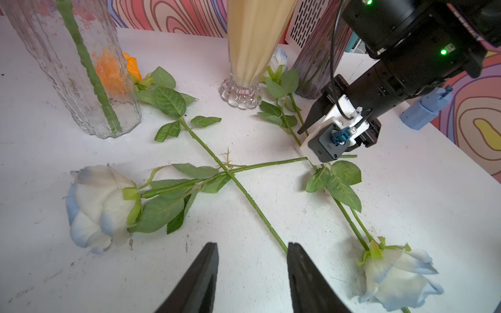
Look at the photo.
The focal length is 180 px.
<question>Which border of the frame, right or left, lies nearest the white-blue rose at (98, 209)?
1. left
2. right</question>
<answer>1.</answer>
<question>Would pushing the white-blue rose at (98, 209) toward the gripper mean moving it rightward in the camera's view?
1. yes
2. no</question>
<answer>1.</answer>
